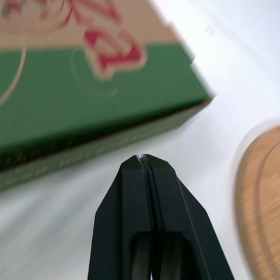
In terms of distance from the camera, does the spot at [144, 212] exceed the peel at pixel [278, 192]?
No.

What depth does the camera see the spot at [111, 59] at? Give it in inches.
5.3 inches.

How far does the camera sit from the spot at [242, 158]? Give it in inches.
8.5 inches.

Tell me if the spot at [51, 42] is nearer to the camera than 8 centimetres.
No.

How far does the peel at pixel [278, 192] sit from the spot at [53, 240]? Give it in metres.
0.185 metres.

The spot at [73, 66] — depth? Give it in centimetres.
11.9 centimetres.

